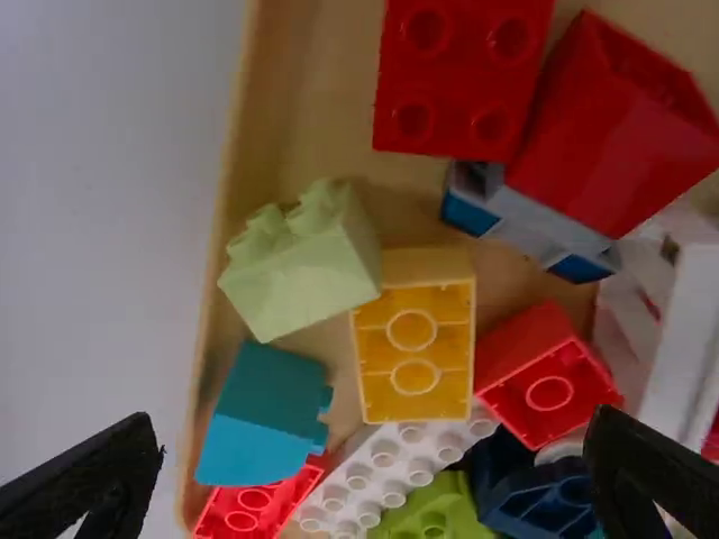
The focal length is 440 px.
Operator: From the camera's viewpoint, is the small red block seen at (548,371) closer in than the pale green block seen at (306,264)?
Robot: no
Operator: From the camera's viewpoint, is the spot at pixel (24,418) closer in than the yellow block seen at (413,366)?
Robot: no
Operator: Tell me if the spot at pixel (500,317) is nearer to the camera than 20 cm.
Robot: yes
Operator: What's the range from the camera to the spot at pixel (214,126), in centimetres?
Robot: 11.5 cm
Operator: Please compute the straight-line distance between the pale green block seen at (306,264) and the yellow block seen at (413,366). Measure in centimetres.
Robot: 4.6 cm
